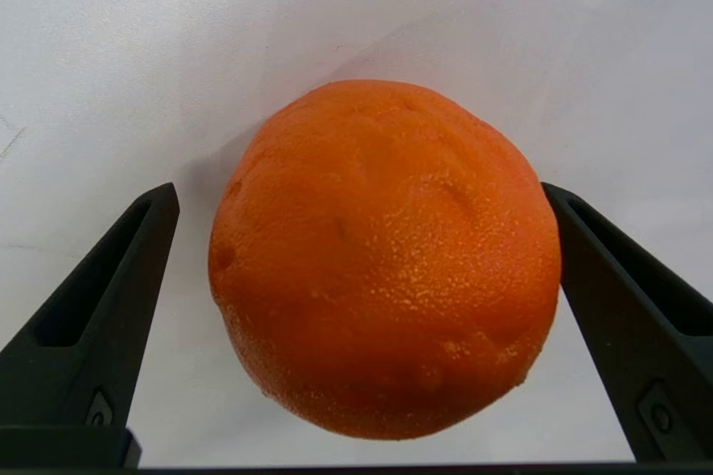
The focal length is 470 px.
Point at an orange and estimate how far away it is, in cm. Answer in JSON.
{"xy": [385, 245], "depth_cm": 7.3}
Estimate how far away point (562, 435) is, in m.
0.203
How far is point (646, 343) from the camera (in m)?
0.079
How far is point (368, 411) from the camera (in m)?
0.078
